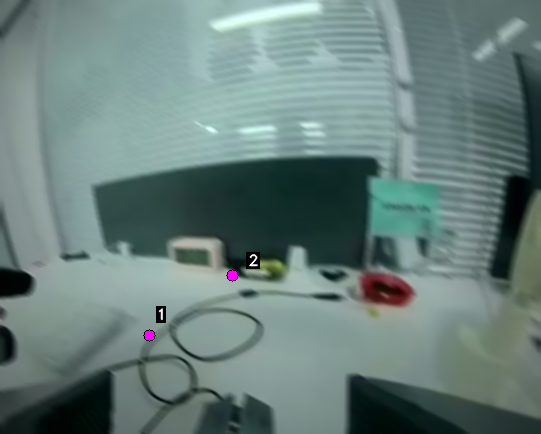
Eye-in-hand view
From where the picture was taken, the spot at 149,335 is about 10.6 inches away.
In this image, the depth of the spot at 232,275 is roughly 19.0 inches.
